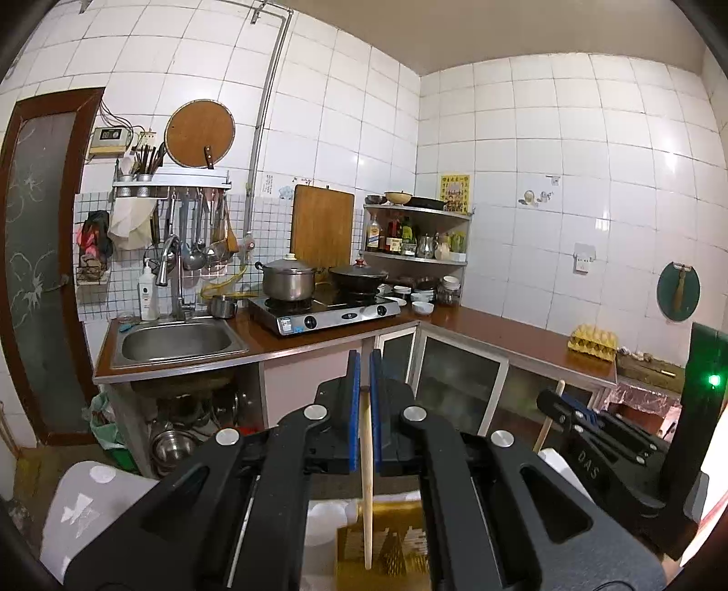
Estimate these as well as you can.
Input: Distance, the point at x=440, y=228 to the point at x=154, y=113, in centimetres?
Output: 193.4
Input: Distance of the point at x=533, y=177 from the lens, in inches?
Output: 57.8
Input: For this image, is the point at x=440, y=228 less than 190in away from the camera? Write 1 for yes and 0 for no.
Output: 1
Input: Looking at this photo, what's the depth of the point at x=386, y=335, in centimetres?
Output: 138.2
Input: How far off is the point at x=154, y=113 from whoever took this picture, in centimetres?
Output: 85.3
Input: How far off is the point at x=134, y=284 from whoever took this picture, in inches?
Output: 39.6
